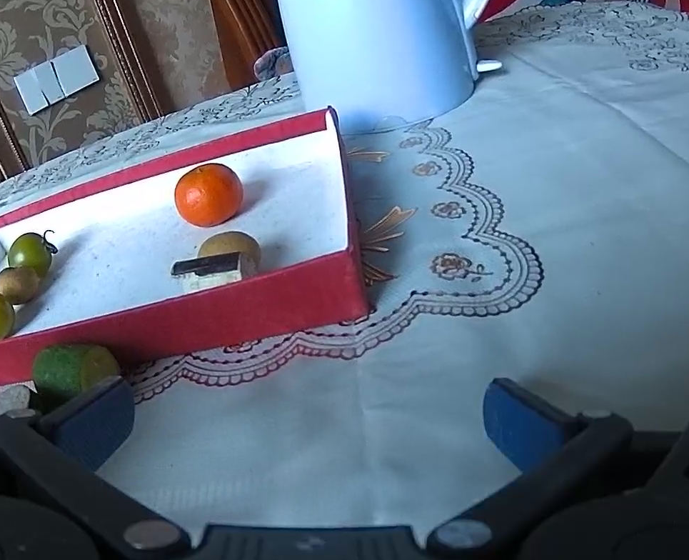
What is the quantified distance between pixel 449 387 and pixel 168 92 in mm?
1220

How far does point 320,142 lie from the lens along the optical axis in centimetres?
37.1

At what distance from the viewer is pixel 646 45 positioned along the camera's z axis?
1.443ft

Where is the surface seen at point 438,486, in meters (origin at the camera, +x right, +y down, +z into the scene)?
(0.029, 0.063, 0.152)

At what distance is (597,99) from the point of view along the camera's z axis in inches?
13.90

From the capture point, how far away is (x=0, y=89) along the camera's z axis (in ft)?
2.823

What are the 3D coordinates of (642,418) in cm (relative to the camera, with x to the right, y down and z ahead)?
(9.6, 4.5, 14.8)

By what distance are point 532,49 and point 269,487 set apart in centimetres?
50.0

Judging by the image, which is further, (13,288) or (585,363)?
(13,288)

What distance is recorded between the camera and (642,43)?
1.456 feet

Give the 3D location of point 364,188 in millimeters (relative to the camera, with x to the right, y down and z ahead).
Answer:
(12, -56, 324)

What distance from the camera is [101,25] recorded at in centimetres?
98.7

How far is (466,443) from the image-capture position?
16.2cm

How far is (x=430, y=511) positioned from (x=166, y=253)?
0.238 meters

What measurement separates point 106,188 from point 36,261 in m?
0.084

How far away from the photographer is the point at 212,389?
21.4 centimetres

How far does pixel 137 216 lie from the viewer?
1.255ft

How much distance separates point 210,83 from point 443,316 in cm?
124.4

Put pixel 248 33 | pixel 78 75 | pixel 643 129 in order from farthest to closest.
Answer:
pixel 248 33
pixel 78 75
pixel 643 129

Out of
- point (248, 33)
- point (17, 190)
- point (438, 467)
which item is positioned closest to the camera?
point (438, 467)

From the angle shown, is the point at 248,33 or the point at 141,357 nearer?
the point at 141,357

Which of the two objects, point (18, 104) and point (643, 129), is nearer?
point (643, 129)

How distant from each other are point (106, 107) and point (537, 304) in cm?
110.7
